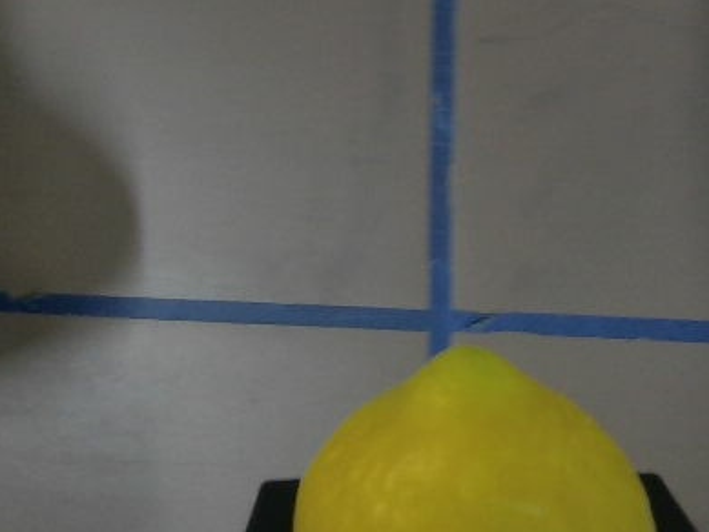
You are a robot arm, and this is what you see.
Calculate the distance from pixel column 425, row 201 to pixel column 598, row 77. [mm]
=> 86 mm.
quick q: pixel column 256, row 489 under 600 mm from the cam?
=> Yep.
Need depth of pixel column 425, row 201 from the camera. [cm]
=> 35.3 cm.
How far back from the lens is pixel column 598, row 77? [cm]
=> 33.3 cm.
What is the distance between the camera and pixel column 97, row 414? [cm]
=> 39.3 cm.
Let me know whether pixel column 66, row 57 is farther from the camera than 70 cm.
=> Nope.
